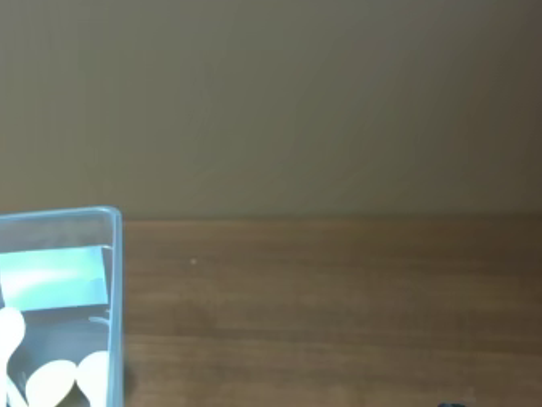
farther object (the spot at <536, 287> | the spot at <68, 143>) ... the spot at <68, 143>
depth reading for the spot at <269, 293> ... 48.1 centimetres
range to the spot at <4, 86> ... 55.8 centimetres
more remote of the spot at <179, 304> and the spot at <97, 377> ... the spot at <179, 304>
